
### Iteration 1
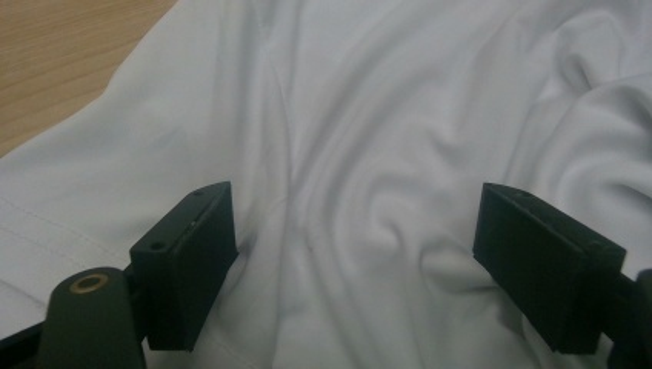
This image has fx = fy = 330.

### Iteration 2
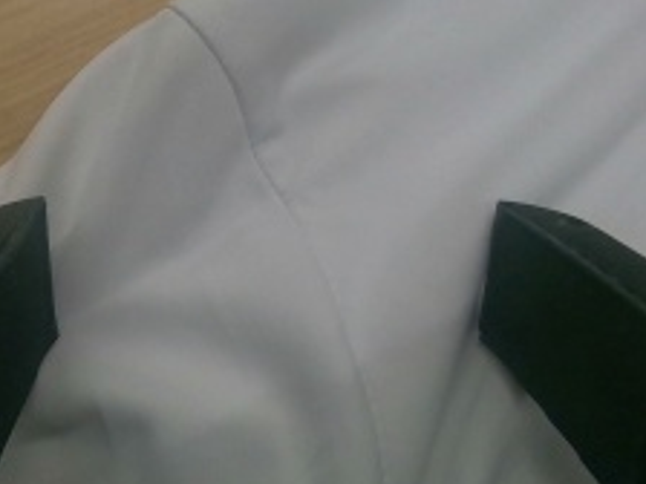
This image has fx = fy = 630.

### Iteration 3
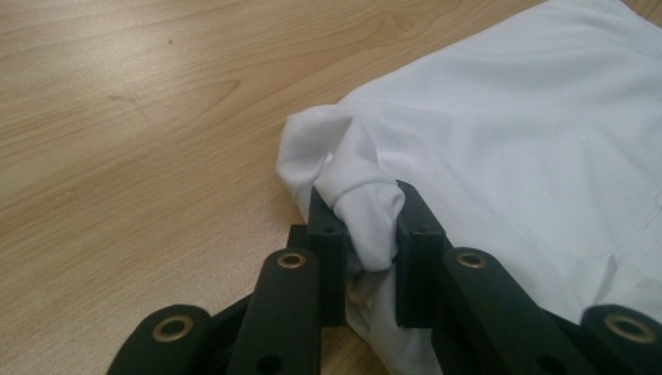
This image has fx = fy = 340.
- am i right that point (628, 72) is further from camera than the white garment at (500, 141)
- Yes
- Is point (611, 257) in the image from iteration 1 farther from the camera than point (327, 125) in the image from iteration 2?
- No
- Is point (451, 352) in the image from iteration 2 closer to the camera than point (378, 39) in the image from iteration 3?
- Yes
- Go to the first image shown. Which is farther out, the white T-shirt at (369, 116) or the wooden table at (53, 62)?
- The wooden table
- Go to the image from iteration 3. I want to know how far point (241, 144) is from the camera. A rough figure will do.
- Approximately 126 millimeters
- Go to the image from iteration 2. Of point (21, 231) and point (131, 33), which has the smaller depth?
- Point (21, 231)
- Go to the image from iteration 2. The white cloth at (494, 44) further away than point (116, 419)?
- Yes
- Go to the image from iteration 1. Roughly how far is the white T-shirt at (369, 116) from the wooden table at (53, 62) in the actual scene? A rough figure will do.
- Approximately 131 millimeters
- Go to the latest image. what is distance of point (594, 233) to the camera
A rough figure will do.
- Approximately 115 millimeters
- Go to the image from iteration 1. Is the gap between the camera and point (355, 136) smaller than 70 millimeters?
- No
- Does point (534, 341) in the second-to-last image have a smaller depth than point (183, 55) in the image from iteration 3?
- Yes
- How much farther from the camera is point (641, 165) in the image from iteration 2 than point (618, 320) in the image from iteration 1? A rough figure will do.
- 55 millimeters
